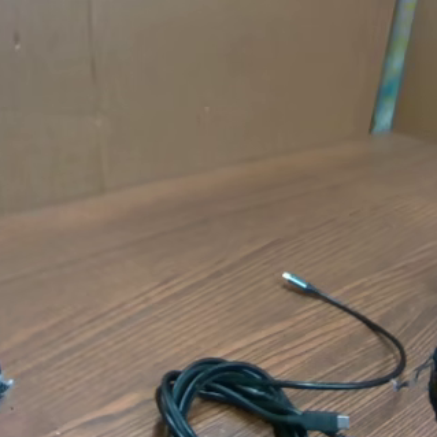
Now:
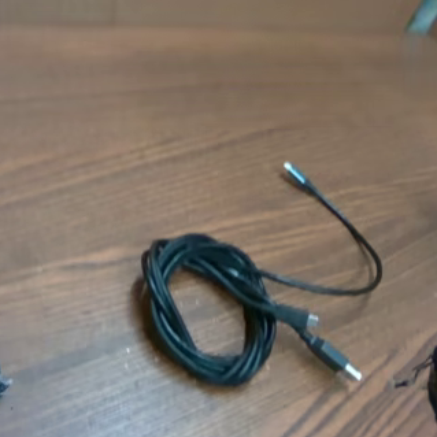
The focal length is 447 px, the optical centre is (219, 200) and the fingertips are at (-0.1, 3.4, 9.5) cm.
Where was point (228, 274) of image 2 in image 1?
[247, 393]
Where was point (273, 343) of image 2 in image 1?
out of view
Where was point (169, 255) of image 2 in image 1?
[182, 386]
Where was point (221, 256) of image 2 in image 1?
[235, 376]
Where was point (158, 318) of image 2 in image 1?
out of view
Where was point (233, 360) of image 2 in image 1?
out of view
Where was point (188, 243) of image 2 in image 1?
[199, 369]
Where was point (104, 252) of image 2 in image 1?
[121, 401]
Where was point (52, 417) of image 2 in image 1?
out of view
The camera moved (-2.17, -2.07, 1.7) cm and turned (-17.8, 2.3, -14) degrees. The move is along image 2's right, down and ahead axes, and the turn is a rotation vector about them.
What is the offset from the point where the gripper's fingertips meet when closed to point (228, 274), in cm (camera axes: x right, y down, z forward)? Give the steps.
Match in image 1: (247, 393)
Lens distortion: small
With the camera's turn undone = (247, 393) rotated by (17.8, -2.3, 14) degrees = (200, 244)
Shift in y = 244 − 274 = -30 px
Pixels from centre = 244 − 200 = 44 px
Depth = (focal length × move down − pixels from centre × move ahead) / shift = (447 × (-2.07) − 44 × 1.7) / (-30) = (-925.29 − 74.8) / (-30) = -1000.09 / (-30) = 33.3 cm
Right of the camera = (x − centre x) × depth / focal length = (228 − 219) × 33.3 / 447 = 0.7 cm
Down from the camera = (y − centre y) × depth / focal length = (274 − 200) × 33.3 / 447 = 5.5 cm
Offset = (right, down, depth) − fingertips = (0.7, 5.5, 33.3) − (-0.1, 3.4, 9.5) = (0.8, 2.1, 23.8) cm
Would the fingertips close on that exact spot? no
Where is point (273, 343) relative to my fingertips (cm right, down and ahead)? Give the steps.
Match in image 1: out of view, so can't triangulate
Depth by eye ≈ 31.2 cm
Right of the camera = (x − centre x) × depth / focal length = (273 − 219) × 31.2 / 447 = 3.8 cm
Down from the camera = (y − centre y) × depth / focal length = (343 − 200) × 31.2 / 447 = 10.0 cm
Offset = (right, down, depth) − fingertips = (3.8, 10.0, 31.2) − (-0.1, 3.4, 9.5) = (3.9, 6.6, 21.7) cm
Would the fingertips close on that exact spot? no
